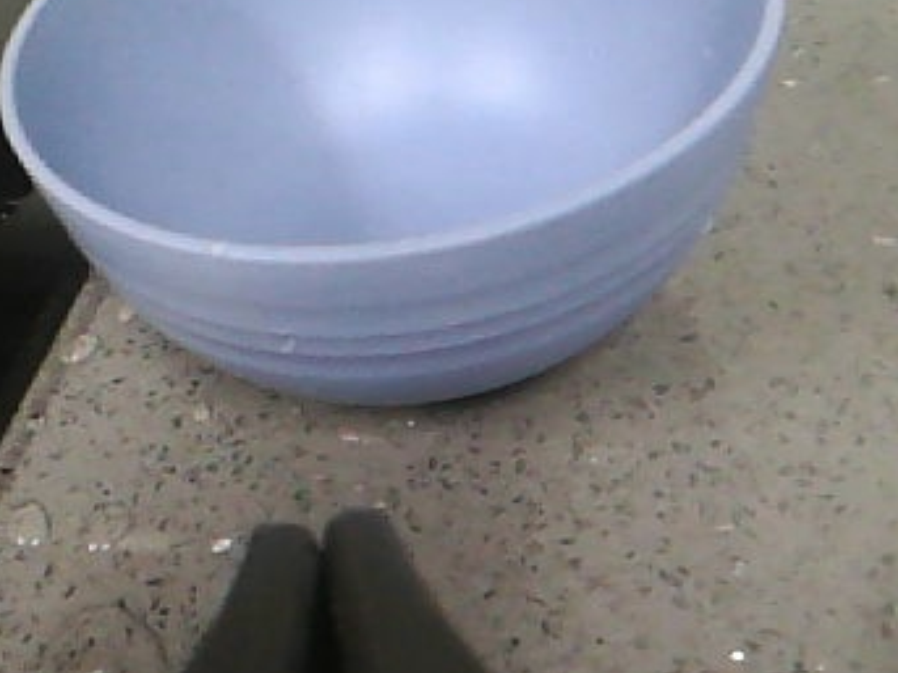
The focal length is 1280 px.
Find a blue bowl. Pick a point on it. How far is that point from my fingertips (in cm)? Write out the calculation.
Where the fingertips would meet: at (334, 614), depth ≈ 11.7 cm
Blue bowl: at (383, 111), depth ≈ 31.5 cm
Forward = object depth − fingertip depth = 31.5 − 11.7 = 19.8 cm
Right of the fingertips ≈ 1.3 cm
Down from the fingertips ≈ -7.0 cm
Distance = √(forward² + right² + down²) = √(19.8² + 1.3² + (-7.0)²) = 21.0 cm
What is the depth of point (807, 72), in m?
0.329
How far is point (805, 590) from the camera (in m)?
0.221
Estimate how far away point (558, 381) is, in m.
0.265
